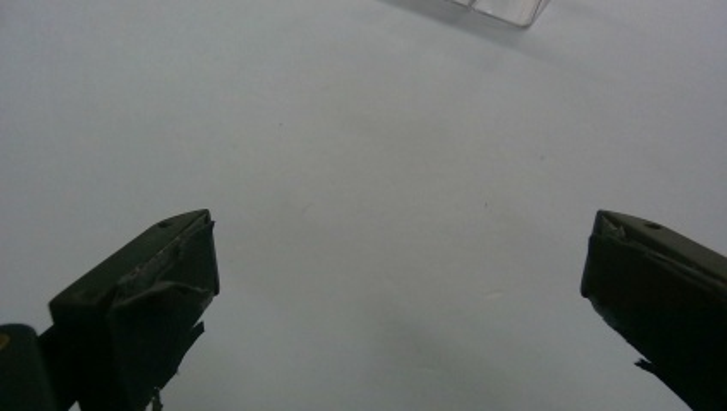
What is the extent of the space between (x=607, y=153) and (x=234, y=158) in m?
0.201

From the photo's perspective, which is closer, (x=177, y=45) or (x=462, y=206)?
(x=462, y=206)

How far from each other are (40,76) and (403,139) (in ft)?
0.772

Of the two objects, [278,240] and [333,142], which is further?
[333,142]

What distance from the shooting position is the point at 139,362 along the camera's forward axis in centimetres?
6.2

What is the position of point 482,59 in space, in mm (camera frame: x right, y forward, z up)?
(76, 235, 92)

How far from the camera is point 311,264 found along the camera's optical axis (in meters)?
0.172

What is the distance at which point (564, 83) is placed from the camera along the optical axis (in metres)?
0.224

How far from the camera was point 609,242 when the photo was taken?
7.9 cm

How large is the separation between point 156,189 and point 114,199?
0.072 feet

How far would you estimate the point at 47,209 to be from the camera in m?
0.189

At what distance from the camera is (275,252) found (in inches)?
6.89

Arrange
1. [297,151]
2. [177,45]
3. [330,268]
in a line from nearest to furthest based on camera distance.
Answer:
[330,268]
[297,151]
[177,45]

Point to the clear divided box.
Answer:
(504, 7)

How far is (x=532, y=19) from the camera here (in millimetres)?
240

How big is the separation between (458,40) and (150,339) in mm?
244

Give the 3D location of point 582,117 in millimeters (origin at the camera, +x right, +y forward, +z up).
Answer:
(125, 210, 50)

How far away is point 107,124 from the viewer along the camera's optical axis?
216 mm
